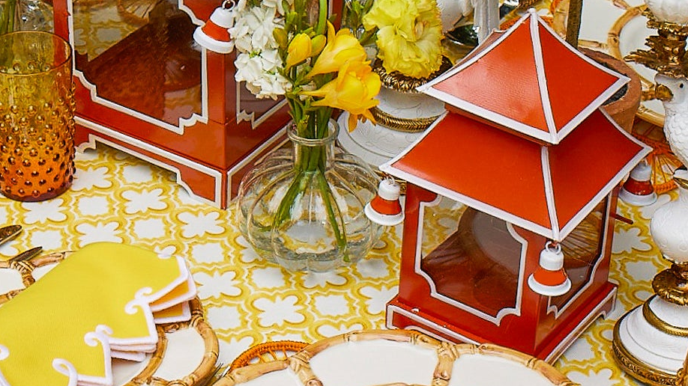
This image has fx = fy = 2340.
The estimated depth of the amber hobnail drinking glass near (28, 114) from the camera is 64.9 in.
